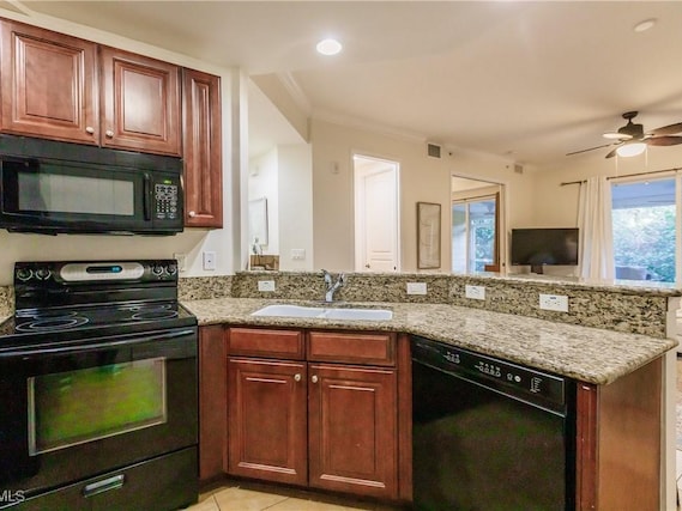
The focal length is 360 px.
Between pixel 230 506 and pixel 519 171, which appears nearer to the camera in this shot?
pixel 230 506

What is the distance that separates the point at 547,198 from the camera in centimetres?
642

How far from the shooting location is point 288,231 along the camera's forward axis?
375cm

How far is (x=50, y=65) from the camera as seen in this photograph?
1.63 meters

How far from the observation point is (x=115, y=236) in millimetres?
1975

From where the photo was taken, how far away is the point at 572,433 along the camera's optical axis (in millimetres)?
1069

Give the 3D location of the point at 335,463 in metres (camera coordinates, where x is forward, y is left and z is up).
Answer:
(1.65, 0.03, -0.97)

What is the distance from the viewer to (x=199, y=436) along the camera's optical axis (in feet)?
5.47

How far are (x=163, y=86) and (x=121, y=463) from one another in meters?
1.86

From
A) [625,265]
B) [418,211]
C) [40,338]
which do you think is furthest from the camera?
[625,265]

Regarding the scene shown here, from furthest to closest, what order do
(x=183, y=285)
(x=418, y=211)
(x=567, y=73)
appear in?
(x=418, y=211), (x=567, y=73), (x=183, y=285)

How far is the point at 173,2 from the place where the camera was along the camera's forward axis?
169 centimetres

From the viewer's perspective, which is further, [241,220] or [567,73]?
[567,73]

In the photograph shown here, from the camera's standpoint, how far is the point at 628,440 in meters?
1.19

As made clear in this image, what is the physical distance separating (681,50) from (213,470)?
13.6 feet

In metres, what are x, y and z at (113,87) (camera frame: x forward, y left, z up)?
(1.77, 1.17, 0.86)

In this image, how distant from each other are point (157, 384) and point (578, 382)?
1591 millimetres

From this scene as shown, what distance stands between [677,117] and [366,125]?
11.6ft

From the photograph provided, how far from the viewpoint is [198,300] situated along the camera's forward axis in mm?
2174

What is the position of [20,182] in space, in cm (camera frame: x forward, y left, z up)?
(151, 141, 32)

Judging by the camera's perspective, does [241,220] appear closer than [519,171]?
Yes

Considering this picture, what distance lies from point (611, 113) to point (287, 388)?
14.7ft

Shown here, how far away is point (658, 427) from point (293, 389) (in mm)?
1427
